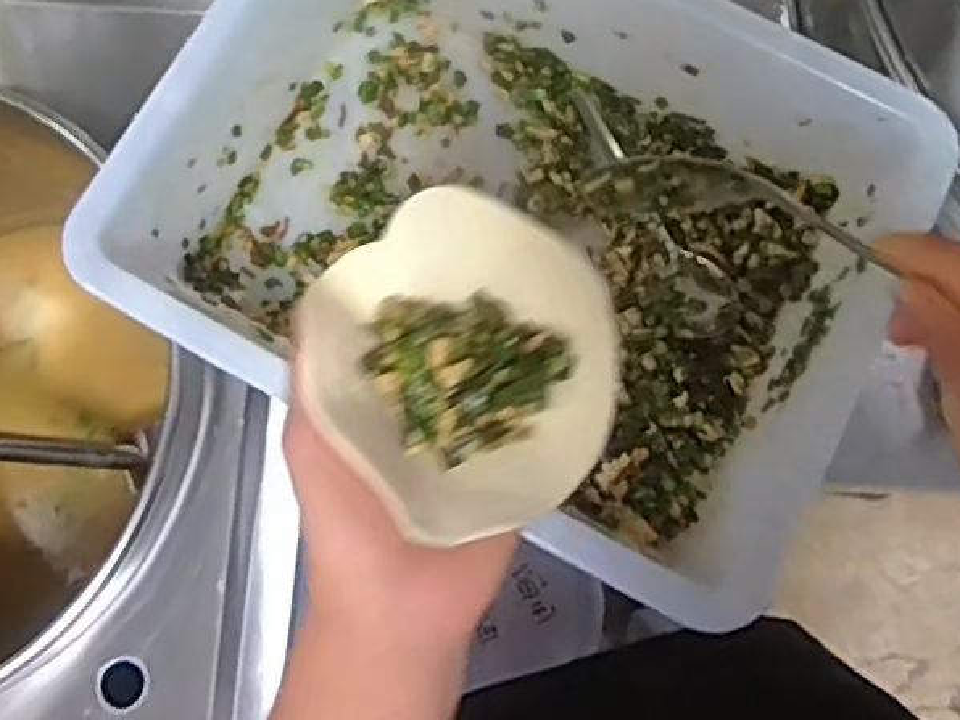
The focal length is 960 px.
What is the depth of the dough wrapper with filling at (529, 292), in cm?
35.3
